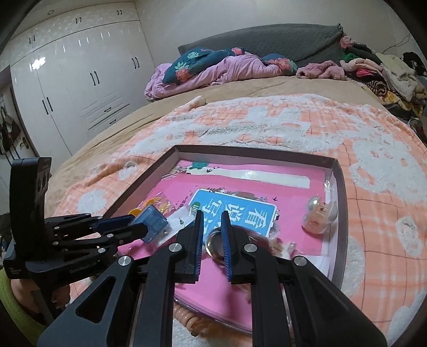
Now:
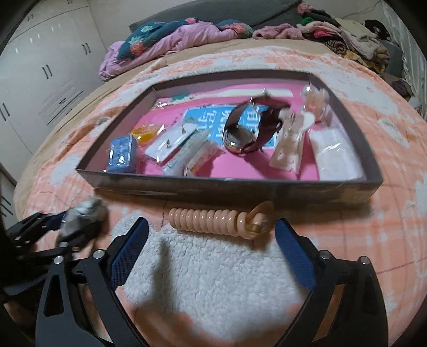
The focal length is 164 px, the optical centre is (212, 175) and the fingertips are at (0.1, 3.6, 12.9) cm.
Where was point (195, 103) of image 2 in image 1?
[208, 180]
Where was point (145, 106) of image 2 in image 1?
[167, 167]
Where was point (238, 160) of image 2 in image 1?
[216, 273]
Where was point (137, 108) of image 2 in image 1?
[159, 170]
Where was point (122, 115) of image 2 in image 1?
[144, 176]
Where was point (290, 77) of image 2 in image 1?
[313, 162]
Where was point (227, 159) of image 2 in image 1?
[208, 268]
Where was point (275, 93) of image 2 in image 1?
[291, 182]
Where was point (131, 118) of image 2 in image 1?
[151, 180]
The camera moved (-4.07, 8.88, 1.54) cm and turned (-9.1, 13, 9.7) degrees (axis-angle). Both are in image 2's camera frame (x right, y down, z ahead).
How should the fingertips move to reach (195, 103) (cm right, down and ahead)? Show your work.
Match in image 1: (208, 180)
Lens distortion: too large to triangulate
Depth ~ 24.6 cm
Right of the camera ~ -2.7 cm
Down from the camera ~ -11.7 cm
From the fingertips = (right, down, depth) - fingertips = (-2.7, -11.7, 24.6) - (0.1, 3.6, 12.9) = (-2.8, -15.3, 11.7) cm
If I closed now, would that point be between the fingertips? no
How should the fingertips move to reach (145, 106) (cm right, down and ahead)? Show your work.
Match in image 1: (167, 167)
Lens distortion: too large to triangulate
Depth ~ 27.0 cm
Right of the camera ~ -12.5 cm
Down from the camera ~ -13.0 cm
From the fingertips = (right, down, depth) - fingertips = (-12.5, -13.0, 27.0) - (0.1, 3.6, 12.9) = (-12.6, -16.6, 14.1) cm
If I closed now, would that point be between the fingertips? no
